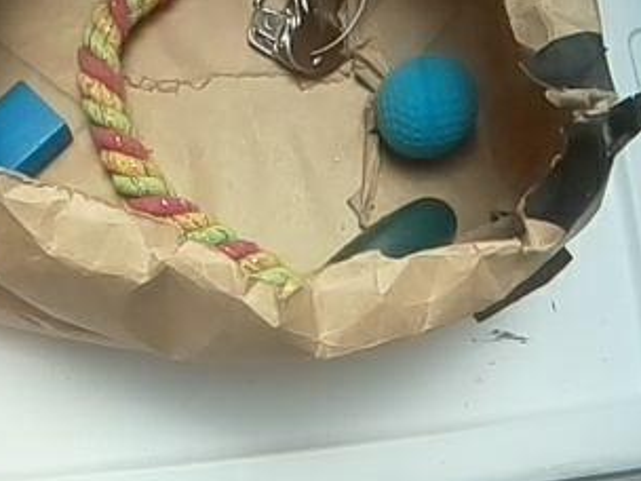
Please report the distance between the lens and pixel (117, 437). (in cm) roughly 27.7 cm
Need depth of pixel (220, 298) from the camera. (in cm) roughly 18.8 cm
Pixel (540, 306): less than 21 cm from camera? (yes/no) no
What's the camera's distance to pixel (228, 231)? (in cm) roughly 28.5 cm
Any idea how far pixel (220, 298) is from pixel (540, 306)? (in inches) roughly 7.1 in
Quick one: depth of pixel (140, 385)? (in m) roughly 0.283 m
